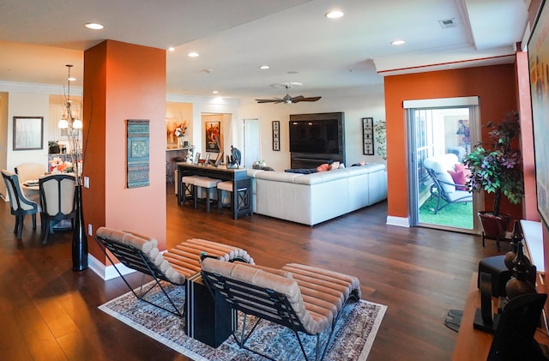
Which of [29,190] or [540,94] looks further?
[29,190]

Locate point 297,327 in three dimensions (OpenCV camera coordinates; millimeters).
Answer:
(140, 906, 2072)

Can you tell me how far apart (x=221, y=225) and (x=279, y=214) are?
1084 millimetres

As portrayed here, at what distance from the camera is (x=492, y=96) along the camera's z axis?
485 centimetres

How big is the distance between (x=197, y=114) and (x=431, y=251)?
325 inches

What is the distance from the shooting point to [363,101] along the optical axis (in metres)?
9.26

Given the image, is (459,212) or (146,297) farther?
(459,212)

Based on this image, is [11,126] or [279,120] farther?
[279,120]

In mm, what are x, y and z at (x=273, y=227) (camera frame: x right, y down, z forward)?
(-22, 805, 5727)

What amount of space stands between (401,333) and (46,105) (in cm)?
868

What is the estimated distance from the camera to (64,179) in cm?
489

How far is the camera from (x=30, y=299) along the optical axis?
316 centimetres

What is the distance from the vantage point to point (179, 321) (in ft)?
9.09

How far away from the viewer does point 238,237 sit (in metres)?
5.20

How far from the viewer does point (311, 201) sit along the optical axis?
5.65 metres

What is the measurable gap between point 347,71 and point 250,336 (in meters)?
5.47

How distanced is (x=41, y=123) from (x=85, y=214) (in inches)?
203

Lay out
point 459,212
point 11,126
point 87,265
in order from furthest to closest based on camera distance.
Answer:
point 11,126 → point 459,212 → point 87,265

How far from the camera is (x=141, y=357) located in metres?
2.32

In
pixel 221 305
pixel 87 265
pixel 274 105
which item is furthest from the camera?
pixel 274 105

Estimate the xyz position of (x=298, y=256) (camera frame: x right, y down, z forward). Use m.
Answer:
(0.30, 0.98, 4.29)

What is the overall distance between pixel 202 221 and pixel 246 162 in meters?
6.53

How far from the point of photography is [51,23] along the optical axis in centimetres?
306
